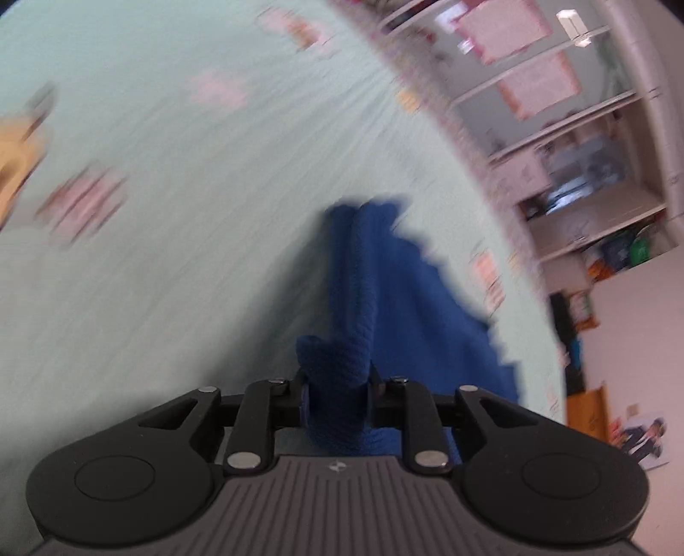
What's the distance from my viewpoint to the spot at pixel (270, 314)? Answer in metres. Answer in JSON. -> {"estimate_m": 0.191}
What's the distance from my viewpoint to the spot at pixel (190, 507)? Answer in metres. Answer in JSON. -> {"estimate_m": 0.044}
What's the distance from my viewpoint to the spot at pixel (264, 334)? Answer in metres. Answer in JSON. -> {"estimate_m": 0.183}
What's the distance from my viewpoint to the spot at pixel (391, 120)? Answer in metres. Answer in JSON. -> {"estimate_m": 0.511}
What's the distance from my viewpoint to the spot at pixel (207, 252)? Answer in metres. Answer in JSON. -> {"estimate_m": 0.172}
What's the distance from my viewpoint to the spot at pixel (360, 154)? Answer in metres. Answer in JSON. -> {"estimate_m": 0.365}
